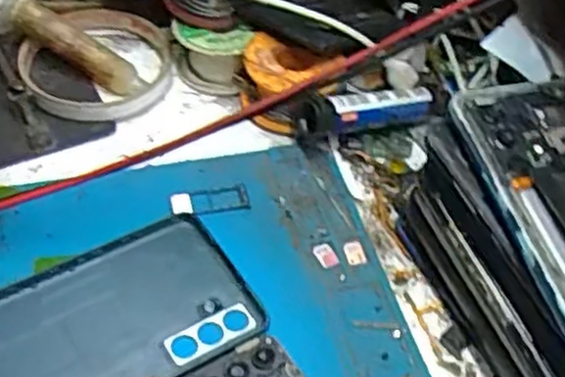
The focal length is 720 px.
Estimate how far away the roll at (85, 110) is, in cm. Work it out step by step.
Edges: (16, 64), (174, 64)
Real size ≈ 8.7 cm
Size in the image = 174 − 16 = 158 px
Distance = focal length × real size / size in the image = 720 × 8.7 / 158 = 39.6 cm
